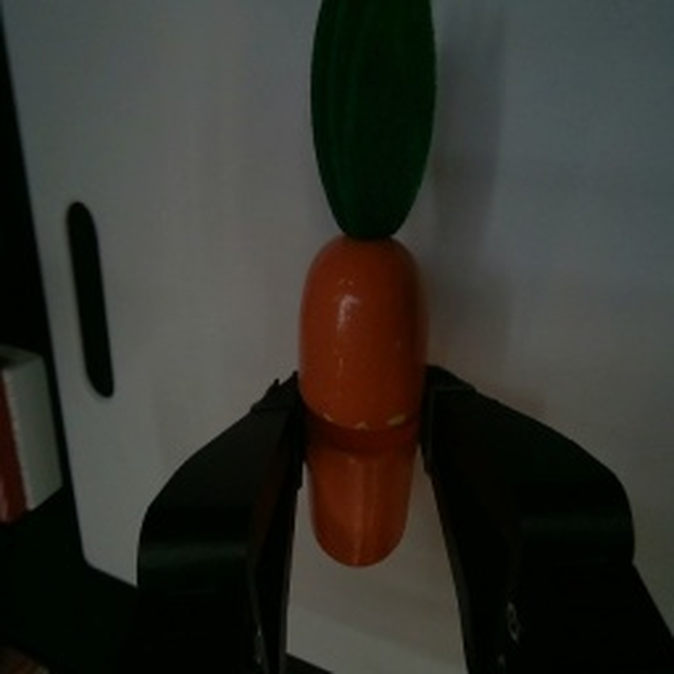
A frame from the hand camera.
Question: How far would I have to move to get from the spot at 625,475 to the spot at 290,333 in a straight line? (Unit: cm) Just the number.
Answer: 14.2

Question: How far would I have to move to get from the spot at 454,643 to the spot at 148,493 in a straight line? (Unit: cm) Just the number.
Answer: 18.6

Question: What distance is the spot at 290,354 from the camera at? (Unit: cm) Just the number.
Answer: 19.5

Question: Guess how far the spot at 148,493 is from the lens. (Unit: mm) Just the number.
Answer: 255

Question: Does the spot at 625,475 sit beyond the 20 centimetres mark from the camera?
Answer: No.

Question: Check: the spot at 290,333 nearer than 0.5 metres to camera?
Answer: Yes.

